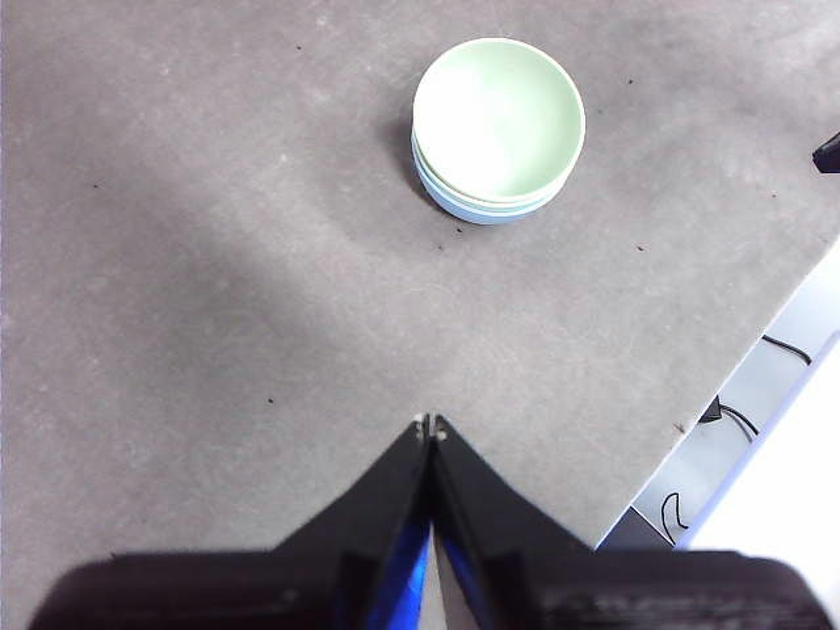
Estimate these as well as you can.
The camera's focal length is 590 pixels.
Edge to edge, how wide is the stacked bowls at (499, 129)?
5.5 in.
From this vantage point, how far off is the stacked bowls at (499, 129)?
21.0 in.
